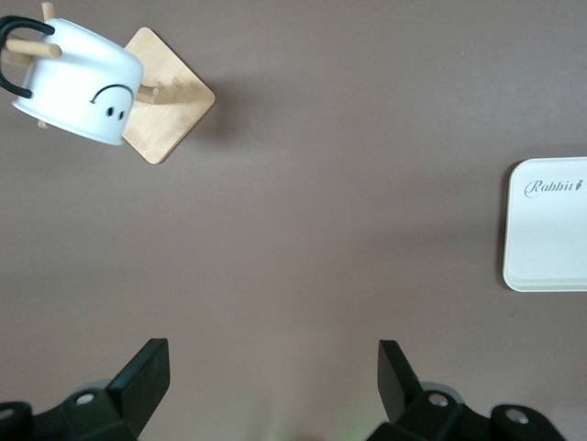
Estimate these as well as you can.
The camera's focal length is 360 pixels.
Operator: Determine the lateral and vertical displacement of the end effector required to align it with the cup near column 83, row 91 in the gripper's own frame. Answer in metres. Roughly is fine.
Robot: left by 0.18 metres, up by 0.17 metres
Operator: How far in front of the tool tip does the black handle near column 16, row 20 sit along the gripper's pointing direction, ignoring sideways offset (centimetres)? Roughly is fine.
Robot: 14 centimetres
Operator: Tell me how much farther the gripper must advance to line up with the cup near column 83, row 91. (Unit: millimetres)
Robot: 163 millimetres
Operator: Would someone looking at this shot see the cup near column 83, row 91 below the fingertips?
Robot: no
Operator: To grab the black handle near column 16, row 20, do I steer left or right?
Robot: left
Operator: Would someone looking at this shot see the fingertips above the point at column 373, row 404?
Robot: yes
